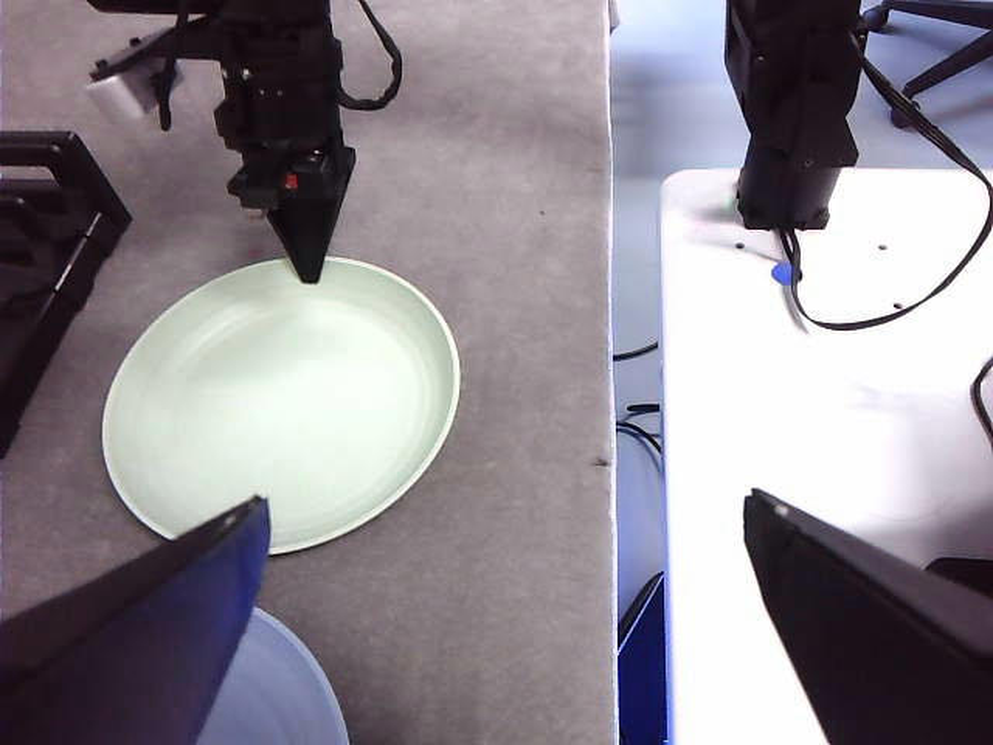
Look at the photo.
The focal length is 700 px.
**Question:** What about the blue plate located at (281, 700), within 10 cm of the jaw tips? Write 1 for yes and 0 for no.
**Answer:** 0

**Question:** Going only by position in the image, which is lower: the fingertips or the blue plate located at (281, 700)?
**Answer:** the blue plate located at (281, 700)

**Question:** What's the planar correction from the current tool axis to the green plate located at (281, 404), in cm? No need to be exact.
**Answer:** left: 14 cm and down: 9 cm

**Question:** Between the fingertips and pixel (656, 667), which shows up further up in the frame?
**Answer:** the fingertips

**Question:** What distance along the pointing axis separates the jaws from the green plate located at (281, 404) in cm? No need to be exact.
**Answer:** 28 cm

